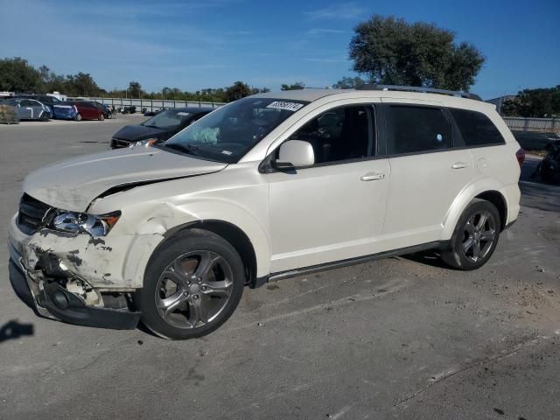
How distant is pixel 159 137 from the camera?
10.8 m

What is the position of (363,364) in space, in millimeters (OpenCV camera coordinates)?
(582, 1075, 3477)

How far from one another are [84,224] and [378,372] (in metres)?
2.20

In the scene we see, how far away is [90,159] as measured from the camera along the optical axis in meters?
4.23

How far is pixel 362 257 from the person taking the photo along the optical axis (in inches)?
177

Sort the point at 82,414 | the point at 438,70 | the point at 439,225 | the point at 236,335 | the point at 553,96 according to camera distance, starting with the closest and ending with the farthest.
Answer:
1. the point at 82,414
2. the point at 236,335
3. the point at 439,225
4. the point at 438,70
5. the point at 553,96

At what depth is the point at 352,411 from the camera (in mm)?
2949

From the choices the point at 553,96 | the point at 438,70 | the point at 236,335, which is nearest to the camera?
the point at 236,335

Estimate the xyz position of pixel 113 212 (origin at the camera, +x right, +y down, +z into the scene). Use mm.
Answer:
(-1073, 14, 3215)

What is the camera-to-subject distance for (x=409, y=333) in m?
3.96

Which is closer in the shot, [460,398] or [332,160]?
[460,398]

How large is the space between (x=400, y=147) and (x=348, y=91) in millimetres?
703

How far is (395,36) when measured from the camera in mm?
35156

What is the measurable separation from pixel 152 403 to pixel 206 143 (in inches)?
89.4

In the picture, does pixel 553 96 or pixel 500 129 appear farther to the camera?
pixel 553 96

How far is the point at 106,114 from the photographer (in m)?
40.8

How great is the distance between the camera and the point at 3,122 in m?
27.1

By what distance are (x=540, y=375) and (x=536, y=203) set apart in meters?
7.03

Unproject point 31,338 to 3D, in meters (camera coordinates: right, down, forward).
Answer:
(-1.80, 0.93, 3.61)

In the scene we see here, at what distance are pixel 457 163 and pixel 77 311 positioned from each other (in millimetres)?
3681

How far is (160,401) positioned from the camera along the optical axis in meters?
2.97

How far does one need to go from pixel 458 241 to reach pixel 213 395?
3211 millimetres
